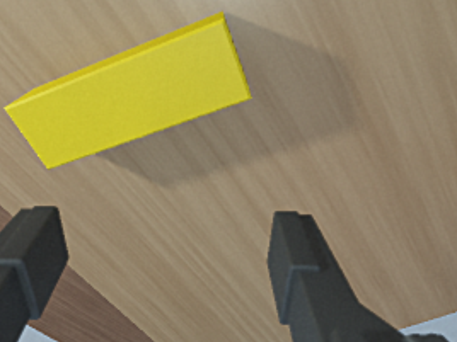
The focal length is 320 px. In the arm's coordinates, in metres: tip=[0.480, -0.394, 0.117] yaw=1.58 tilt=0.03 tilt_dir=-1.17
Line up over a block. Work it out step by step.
Block: at (133, 94)
Going straight down, the gripper lands at: (189, 116)
Error right in the image ≈ -0.023 m
Error up in the image ≈ 0.022 m
Image right, in the arm's axes = (cos(yaw), sin(yaw)) = (cos(1.58), sin(1.58)) = (-0.009, 1.000)
Image up, in the arm's axes = (-sin(yaw), cos(yaw)) = (-1.000, -0.009)
Move = error right * image right + error up * image up = -0.023 * (-0.009, 1.000) + 0.022 * (-1.000, -0.009) = (-0.022, -0.023) m
Goal = tip + move = (0.480, -0.394) + (-0.022, -0.023) = (0.458, -0.417) m
Length of the move = sqrt((-0.022)^2 + (-0.023)^2) = 0.032 m
Lined up before moving (within 0.02 m)? 0.032 >= 0.02, so no
